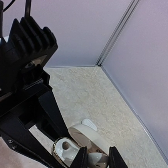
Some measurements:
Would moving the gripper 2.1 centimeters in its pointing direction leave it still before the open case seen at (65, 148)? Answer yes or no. no
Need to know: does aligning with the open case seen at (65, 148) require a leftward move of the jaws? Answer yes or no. yes
